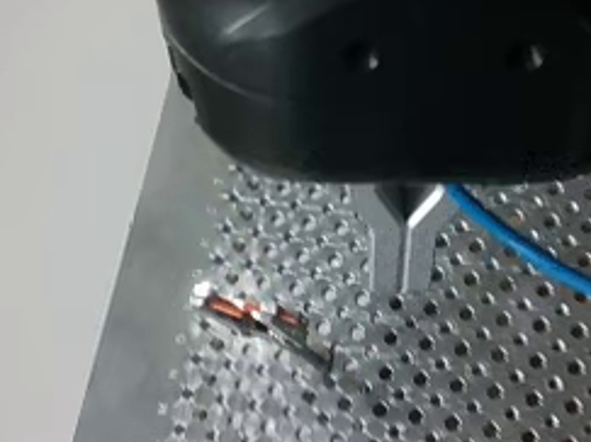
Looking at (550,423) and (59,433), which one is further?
(59,433)

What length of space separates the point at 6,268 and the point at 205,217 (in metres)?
0.557

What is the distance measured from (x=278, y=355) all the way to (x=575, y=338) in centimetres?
16.4

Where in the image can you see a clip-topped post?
(263, 324)

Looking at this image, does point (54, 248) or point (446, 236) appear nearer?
point (446, 236)

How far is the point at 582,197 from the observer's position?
0.414 metres

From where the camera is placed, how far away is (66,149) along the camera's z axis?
1.059 m

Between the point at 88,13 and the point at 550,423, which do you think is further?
the point at 88,13

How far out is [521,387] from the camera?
15.30 inches

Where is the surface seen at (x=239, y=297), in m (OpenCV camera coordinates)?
(-0.033, 0.045, 0.438)

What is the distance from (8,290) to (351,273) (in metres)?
0.609

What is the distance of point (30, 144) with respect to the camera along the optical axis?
3.901ft

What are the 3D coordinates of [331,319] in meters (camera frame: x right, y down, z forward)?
(0.021, 0.056, 0.421)

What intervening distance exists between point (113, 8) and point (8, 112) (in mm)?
236

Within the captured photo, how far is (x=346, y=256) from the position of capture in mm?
431

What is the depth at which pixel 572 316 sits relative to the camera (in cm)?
39.4

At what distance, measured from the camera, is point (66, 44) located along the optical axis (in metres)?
1.223

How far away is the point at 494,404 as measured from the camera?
38.9 cm
